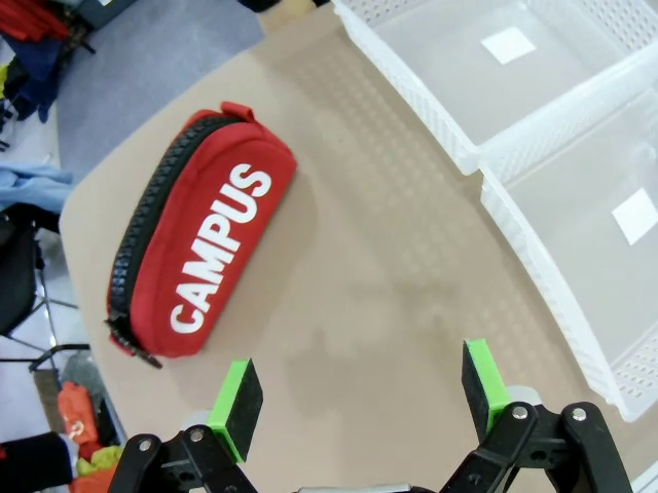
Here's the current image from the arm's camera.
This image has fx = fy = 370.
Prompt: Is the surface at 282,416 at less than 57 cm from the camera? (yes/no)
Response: yes

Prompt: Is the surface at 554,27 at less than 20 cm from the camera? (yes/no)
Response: no

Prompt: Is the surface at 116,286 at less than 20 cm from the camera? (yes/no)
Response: no

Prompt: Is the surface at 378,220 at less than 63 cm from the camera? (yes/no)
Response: yes

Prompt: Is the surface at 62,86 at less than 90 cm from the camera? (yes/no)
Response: no

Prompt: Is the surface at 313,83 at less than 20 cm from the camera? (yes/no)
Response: no

